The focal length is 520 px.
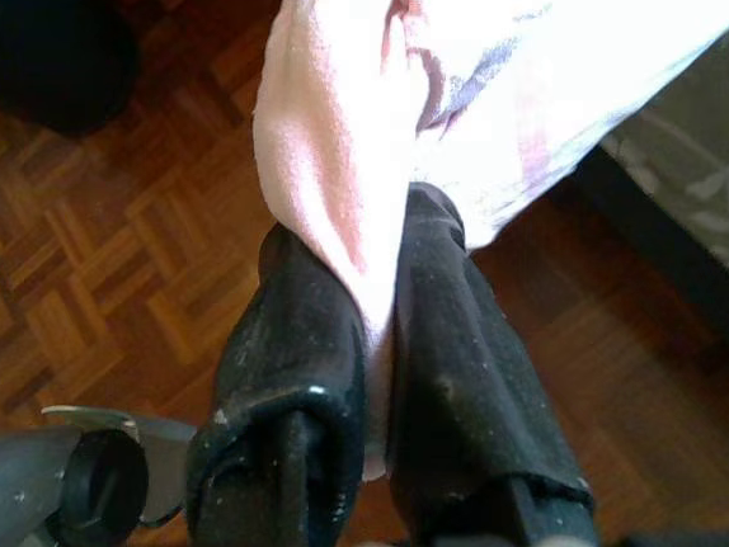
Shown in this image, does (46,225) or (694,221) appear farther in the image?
(46,225)

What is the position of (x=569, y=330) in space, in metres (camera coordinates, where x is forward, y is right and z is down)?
(0.660, 0.263, 0.074)

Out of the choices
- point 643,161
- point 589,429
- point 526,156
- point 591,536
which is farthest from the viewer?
point 589,429

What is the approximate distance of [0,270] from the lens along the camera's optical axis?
905 mm

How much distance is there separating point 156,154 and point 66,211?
7.91 inches

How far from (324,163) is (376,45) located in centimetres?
1.8

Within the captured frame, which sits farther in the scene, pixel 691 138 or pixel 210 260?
pixel 210 260

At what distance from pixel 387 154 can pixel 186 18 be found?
97.4 cm

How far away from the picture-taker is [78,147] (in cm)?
89.7

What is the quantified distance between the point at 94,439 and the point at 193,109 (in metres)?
0.63

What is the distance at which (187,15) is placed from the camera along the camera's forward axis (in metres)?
0.88

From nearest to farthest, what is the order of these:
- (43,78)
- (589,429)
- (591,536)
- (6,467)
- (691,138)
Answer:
(591,536)
(6,467)
(691,138)
(589,429)
(43,78)

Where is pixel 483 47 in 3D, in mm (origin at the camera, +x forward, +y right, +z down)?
(78, 18, -35)

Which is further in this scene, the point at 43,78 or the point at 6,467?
the point at 43,78

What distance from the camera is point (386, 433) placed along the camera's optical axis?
0.06 meters

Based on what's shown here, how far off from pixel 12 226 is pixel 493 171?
1058 millimetres

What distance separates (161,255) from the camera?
2.719ft

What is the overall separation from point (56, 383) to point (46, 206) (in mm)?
320

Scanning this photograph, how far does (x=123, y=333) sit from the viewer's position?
827 millimetres

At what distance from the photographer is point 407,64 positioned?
0.230 ft

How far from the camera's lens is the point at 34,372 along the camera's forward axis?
33.91 inches

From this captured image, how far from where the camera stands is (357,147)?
0.06m

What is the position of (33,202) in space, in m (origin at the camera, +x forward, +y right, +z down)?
(0.904, -0.607, -0.130)
